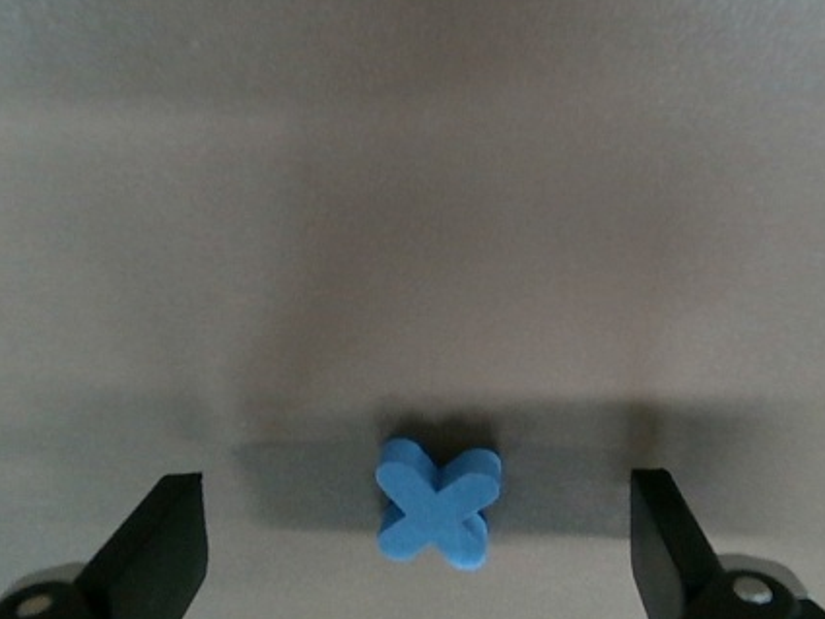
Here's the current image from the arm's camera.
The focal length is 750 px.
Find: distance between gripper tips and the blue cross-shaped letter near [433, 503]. 1.9 cm
